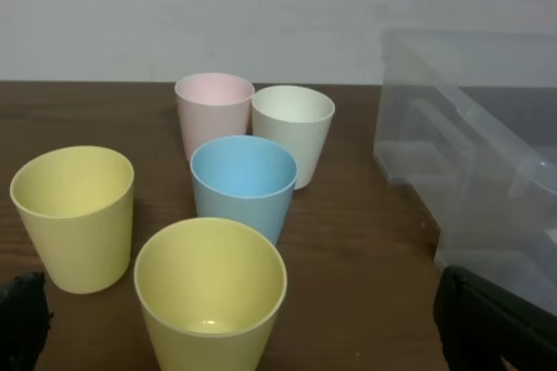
Along the gripper's pointing direction, the container at <536, 237> lies ahead of the fingertips by 125mm.
The depth of the blue cup at <244, 164> is 320mm.
The distance separating the yellow cup at <73, 184> from the fingertips is 229mm.
The lateral correction needed for the container at <536, 237> is to the right.
